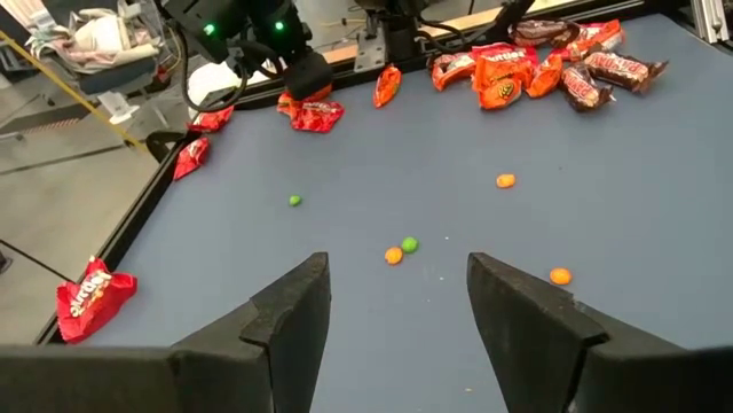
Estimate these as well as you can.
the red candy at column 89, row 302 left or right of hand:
left
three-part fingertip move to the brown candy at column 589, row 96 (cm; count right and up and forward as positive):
+22.1, +3.5, +31.1
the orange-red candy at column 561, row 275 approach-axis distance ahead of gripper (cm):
14.7
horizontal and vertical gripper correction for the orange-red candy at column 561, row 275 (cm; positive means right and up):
+13.3, -8.5
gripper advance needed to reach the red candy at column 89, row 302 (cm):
21.7
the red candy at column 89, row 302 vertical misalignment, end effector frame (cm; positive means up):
-15.7
